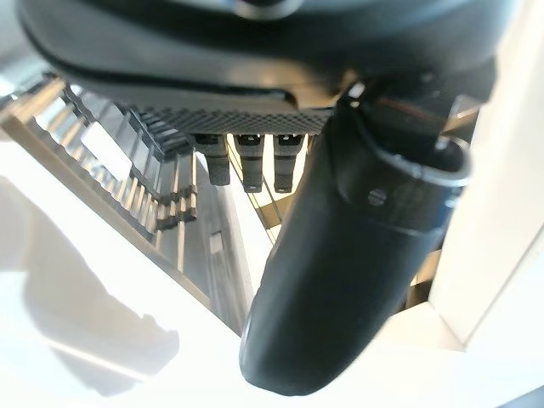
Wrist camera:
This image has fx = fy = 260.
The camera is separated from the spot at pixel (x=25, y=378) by 7.7 cm.
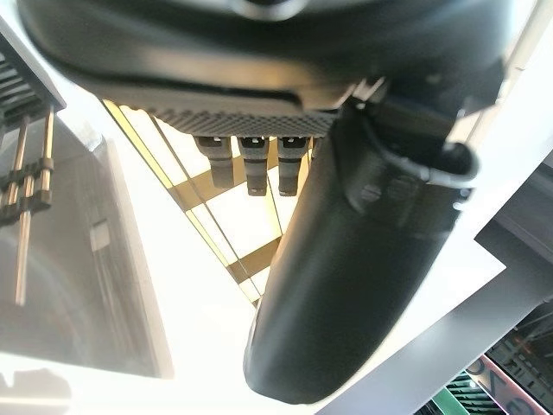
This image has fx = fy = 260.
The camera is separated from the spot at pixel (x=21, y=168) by 28.9 cm.
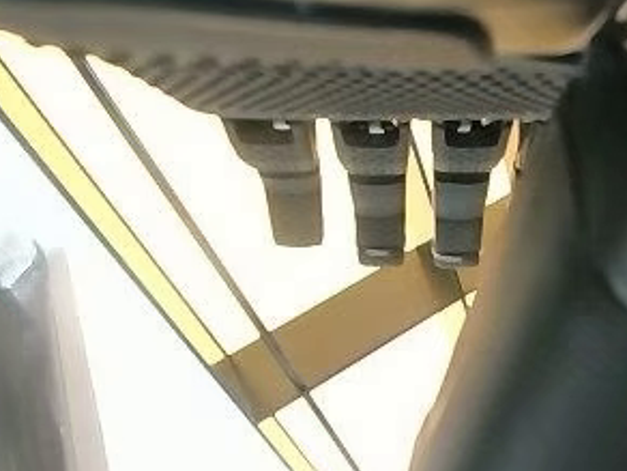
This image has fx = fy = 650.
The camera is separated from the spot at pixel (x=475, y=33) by 5.8 cm.
